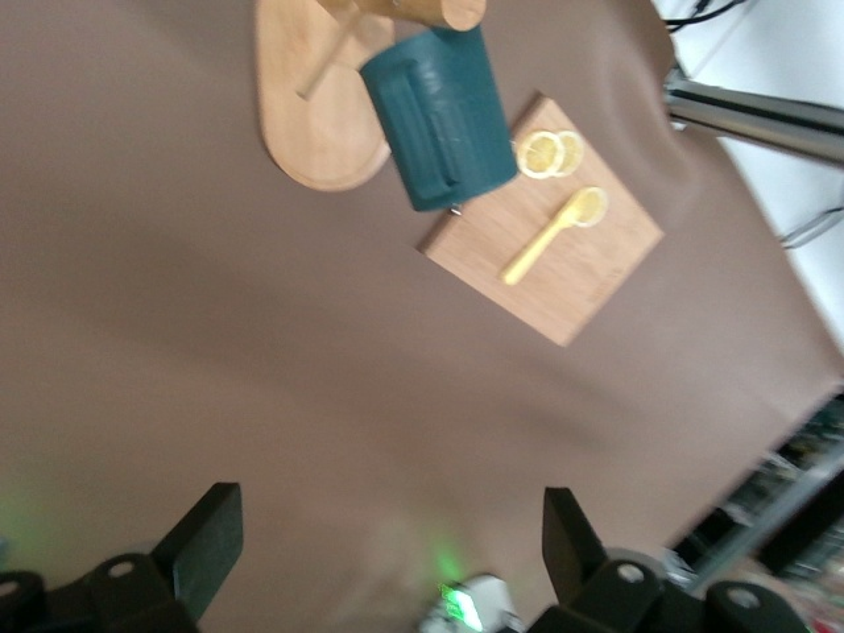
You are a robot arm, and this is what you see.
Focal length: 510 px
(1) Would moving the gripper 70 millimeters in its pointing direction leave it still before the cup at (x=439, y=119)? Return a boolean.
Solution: True
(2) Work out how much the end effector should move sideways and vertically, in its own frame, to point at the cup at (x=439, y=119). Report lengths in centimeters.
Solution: Right by 1.8 centimeters / up by 16.7 centimeters.
